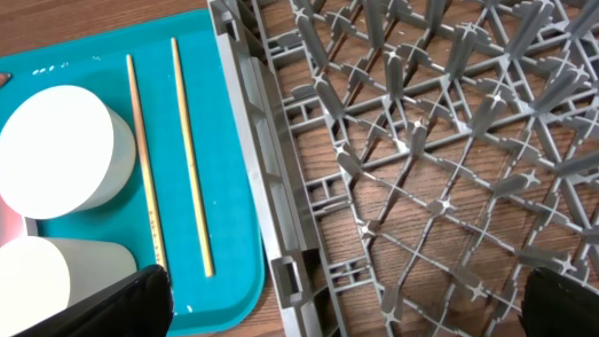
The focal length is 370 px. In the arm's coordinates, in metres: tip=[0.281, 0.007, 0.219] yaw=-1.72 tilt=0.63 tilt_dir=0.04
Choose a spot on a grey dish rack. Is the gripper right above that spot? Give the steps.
Grey dish rack: pixel (538, 69)
Where the gripper would land: (382, 245)
Error right in the picture ≈ 0.132 m
Error up in the picture ≈ 0.144 m
Picture right, in the arm's axes = (cos(yaw), sin(yaw)) = (cos(-1.72), sin(-1.72)) = (-0.149, -0.989)
Picture up, in the arm's axes = (-sin(yaw), cos(yaw)) = (0.989, -0.149)
Move = error right * picture right + error up * picture up = 0.132 * (-0.149, -0.989) + 0.144 * (0.989, -0.149) = (0.123, -0.152) m
Goal = tip + move = (0.281, 0.007) + (0.123, -0.152) = (0.404, -0.145) m
Distance to move = sqrt(0.123^2 + (-0.152)^2) = 0.196 m
Lined up (within 0.02 m)? 0.196 >= 0.02, so no
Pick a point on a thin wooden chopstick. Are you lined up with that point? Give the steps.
Thin wooden chopstick: pixel (205, 247)
Where the gripper would land: (382, 245)
Error right in the picture ≈ -0.157 m
Error up in the picture ≈ -0.004 m
Picture right, in the arm's axes = (cos(yaw), sin(yaw)) = (cos(-1.72), sin(-1.72)) = (-0.149, -0.989)
Picture up, in the arm's axes = (-sin(yaw), cos(yaw)) = (0.989, -0.149)
Move = error right * picture right + error up * picture up = -0.157 * (-0.149, -0.989) + (-0.004) * (0.989, -0.149) = (0.019, 0.156) m
Goal = tip + move = (0.281, 0.007) + (0.019, 0.156) = (0.300, 0.163) m
Distance to move = sqrt(0.019^2 + 0.156^2) = 0.157 m
Lined up (within 0.02 m)? 0.157 >= 0.02, so no
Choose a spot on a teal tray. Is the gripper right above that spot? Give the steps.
Teal tray: pixel (215, 302)
Where the gripper would land: (382, 245)
Error right in the picture ≈ -0.146 m
Error up in the picture ≈ -0.051 m
Picture right, in the arm's axes = (cos(yaw), sin(yaw)) = (cos(-1.72), sin(-1.72)) = (-0.149, -0.989)
Picture up, in the arm's axes = (-sin(yaw), cos(yaw)) = (0.989, -0.149)
Move = error right * picture right + error up * picture up = -0.146 * (-0.149, -0.989) + (-0.051) * (0.989, -0.149) = (-0.029, 0.152) m
Goal = tip + move = (0.281, 0.007) + (-0.029, 0.152) = (0.252, 0.159) m
Distance to move = sqrt((-0.029)^2 + 0.152^2) = 0.155 m
Lined up (within 0.02 m)? 0.155 >= 0.02, so no
